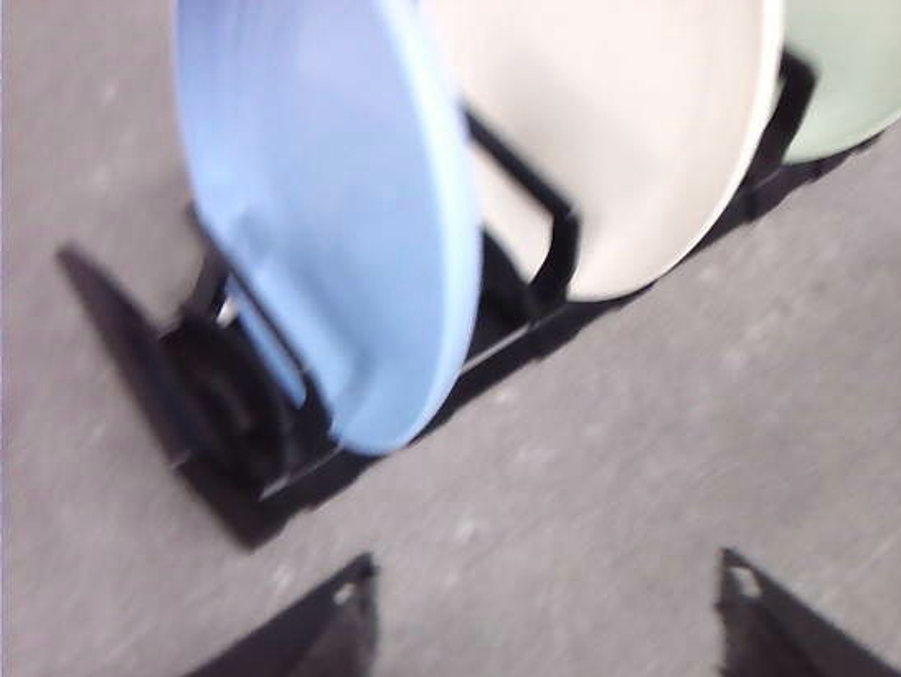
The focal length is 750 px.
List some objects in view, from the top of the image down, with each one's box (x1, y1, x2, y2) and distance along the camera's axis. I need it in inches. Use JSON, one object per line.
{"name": "blue plate", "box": [177, 0, 480, 454], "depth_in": 11.6}
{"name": "white plate", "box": [422, 0, 784, 299], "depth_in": 13.1}
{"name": "black dish rack", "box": [58, 53, 876, 547], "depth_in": 12.6}

